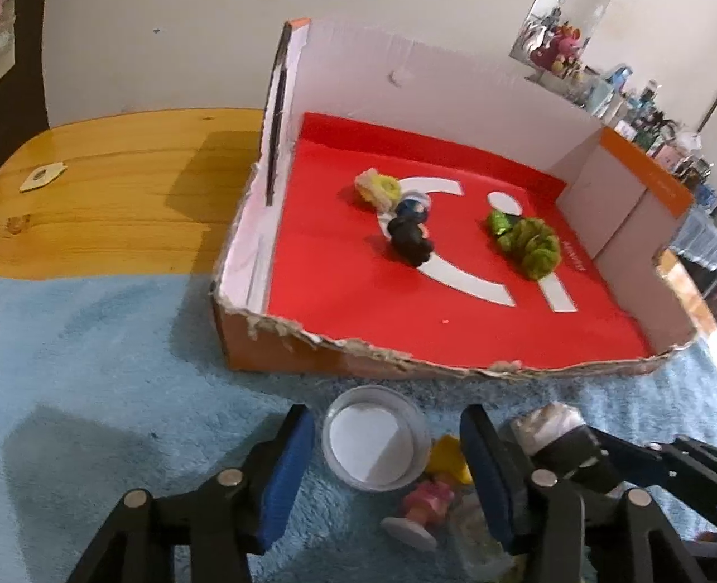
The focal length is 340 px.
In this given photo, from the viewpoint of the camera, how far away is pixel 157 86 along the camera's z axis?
894mm

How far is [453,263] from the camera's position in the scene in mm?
200

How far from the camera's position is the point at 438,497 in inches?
4.03

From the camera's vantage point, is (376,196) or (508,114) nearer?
(376,196)

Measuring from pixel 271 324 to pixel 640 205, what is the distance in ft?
0.935

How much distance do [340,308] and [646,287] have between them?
234mm

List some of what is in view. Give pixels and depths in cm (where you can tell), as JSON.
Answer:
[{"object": "clear round cup", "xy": [374, 448]}, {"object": "blue towel", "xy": [78, 385]}, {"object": "small yellow-haired figurine", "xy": [431, 490], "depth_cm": 10.5}]

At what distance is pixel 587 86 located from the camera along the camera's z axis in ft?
2.827

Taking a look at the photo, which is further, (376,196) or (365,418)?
(376,196)

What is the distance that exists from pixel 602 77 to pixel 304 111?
146.8cm

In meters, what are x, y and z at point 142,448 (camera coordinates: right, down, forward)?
(-0.084, 0.056, 0.101)

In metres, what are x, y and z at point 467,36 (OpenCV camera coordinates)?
(0.350, -0.909, 0.908)

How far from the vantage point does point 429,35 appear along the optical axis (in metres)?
0.908

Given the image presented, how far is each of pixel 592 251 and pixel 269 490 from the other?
307 mm

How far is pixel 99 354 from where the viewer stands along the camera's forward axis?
119 mm

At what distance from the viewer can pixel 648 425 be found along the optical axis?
0.151 meters

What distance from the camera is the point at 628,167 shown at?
0.210 m

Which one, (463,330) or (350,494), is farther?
(463,330)
